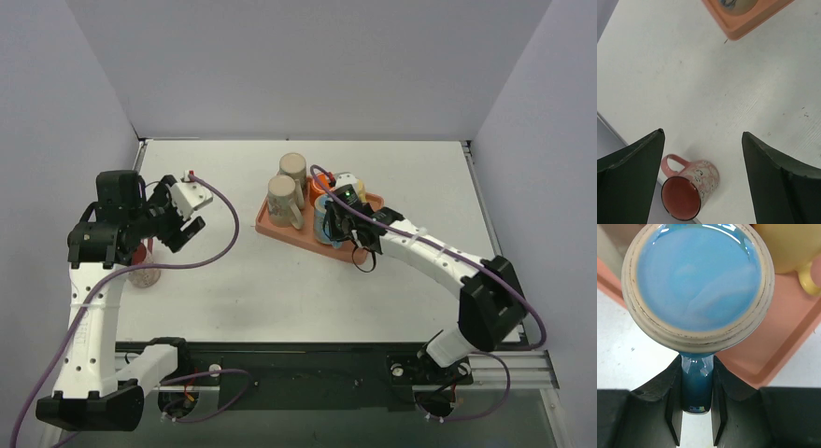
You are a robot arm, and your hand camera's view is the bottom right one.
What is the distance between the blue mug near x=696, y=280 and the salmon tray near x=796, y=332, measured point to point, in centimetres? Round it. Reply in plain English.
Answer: distance from the blue mug near x=696, y=280 to the salmon tray near x=796, y=332 is roughly 18 centimetres
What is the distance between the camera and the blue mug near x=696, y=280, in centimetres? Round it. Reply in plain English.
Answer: The camera sees the blue mug near x=696, y=280 at a depth of 10 centimetres.
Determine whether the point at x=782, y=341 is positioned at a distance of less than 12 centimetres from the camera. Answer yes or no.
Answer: no
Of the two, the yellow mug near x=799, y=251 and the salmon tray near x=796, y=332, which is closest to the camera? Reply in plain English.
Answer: Between the yellow mug near x=799, y=251 and the salmon tray near x=796, y=332, the one that comes first in depth is the yellow mug.
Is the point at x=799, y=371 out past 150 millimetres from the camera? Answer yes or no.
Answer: yes
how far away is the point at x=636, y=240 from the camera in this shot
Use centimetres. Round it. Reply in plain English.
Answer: The point at x=636, y=240 has a depth from the camera of 10 centimetres.
